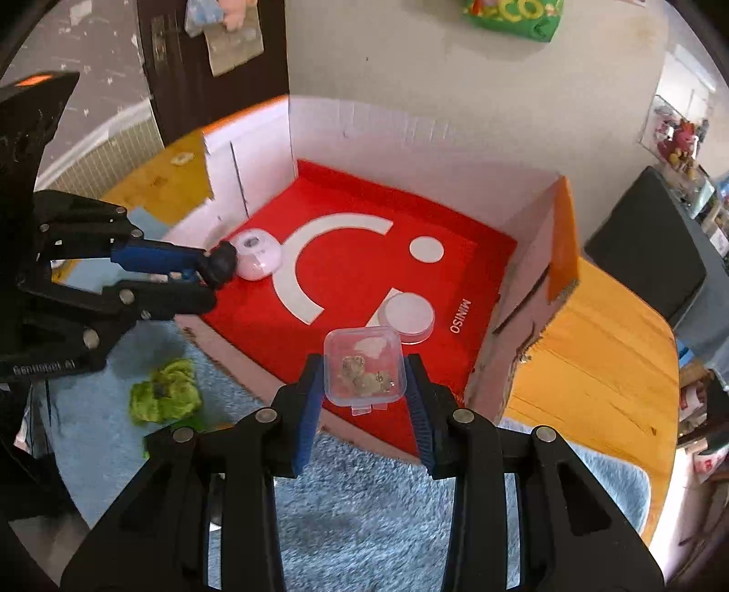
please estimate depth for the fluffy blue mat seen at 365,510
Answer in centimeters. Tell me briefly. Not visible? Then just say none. It's roughly 13.2 centimetres from the lens.
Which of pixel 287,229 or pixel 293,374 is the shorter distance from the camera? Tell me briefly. Pixel 293,374.
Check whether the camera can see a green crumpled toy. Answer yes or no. yes
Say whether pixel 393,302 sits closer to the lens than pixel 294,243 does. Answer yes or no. yes
